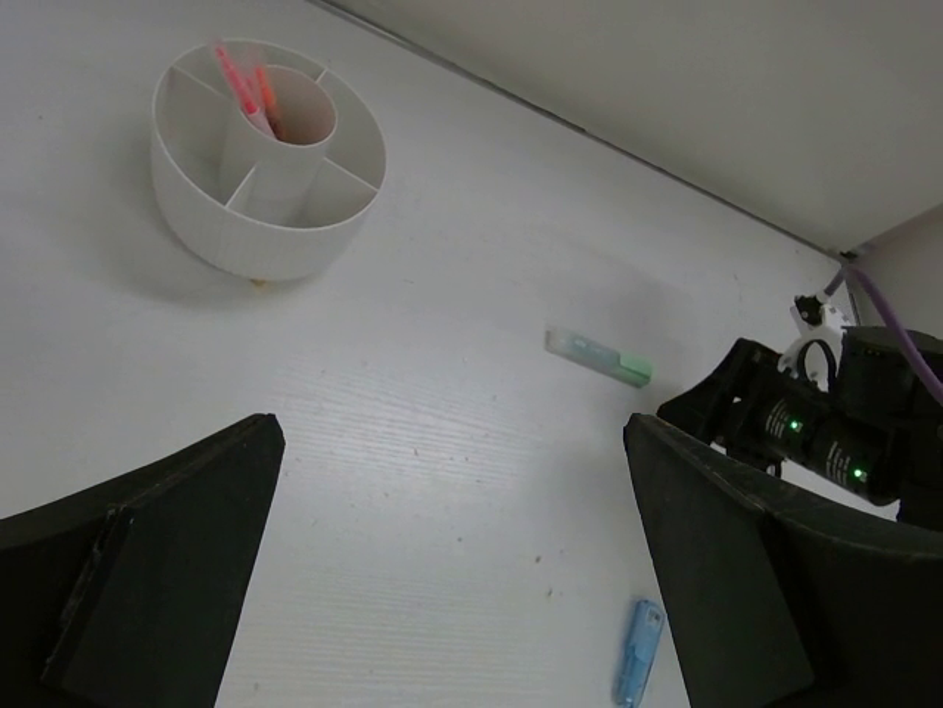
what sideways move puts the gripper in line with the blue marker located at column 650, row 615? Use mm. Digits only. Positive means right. 152
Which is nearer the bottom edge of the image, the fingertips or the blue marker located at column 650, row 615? the blue marker located at column 650, row 615
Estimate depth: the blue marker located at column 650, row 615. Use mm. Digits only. 479
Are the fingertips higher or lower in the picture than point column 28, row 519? higher
